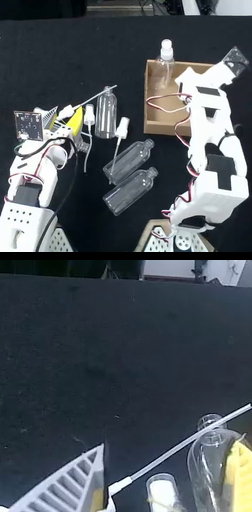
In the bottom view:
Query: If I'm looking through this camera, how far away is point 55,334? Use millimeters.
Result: around 395 millimeters
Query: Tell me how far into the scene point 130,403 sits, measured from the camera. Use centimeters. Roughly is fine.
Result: around 33 centimeters
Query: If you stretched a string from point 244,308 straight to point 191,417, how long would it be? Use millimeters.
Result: around 220 millimeters
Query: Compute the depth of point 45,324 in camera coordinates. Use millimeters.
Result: around 407 millimeters
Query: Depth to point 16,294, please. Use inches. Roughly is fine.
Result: around 18 inches
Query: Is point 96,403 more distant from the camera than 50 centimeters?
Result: no
